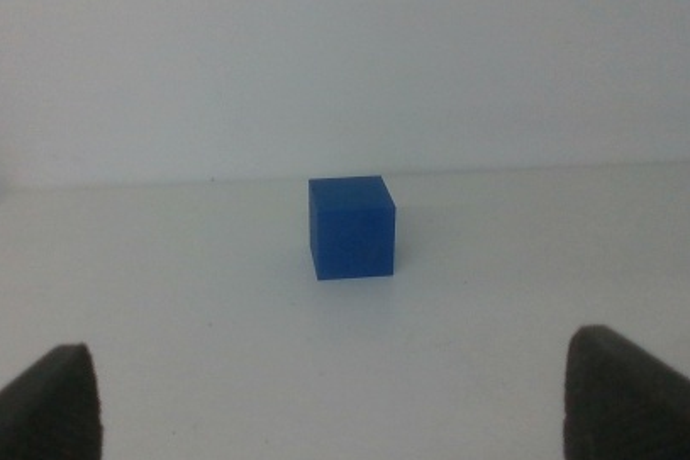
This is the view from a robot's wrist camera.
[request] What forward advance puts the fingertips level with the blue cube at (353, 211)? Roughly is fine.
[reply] 34 cm.
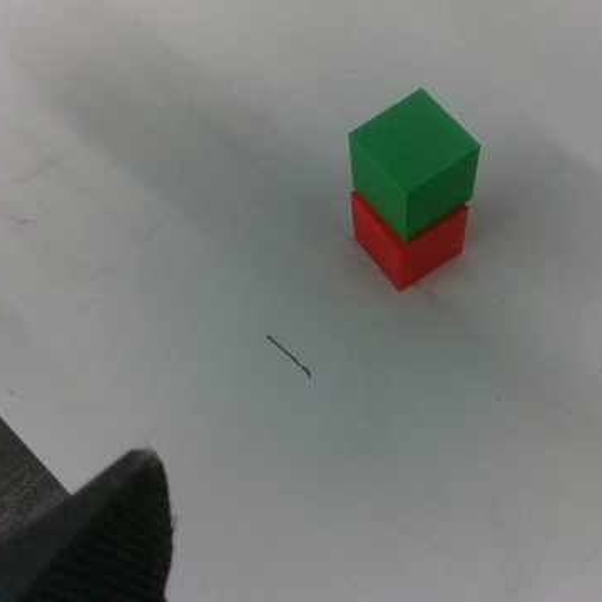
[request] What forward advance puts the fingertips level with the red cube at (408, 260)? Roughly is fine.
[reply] 32 cm.
